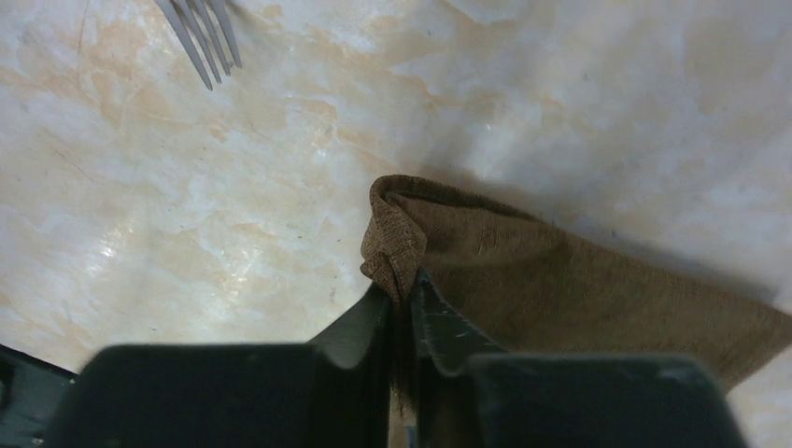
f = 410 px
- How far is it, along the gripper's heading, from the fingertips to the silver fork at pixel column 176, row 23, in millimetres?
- Depth-wise, along the approach, the silver fork at pixel column 176, row 23 lies in front of the fingers by 63 mm.
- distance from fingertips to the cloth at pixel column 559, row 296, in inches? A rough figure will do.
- From the fingertips, the distance to the cloth at pixel column 559, row 296 comes to 3 in.
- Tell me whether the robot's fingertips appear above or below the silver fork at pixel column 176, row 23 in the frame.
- In the frame, the robot's fingertips are below the silver fork at pixel column 176, row 23.
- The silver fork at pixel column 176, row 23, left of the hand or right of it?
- To reach the silver fork at pixel column 176, row 23, the hand has to go left.
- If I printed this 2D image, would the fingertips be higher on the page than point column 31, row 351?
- Yes.
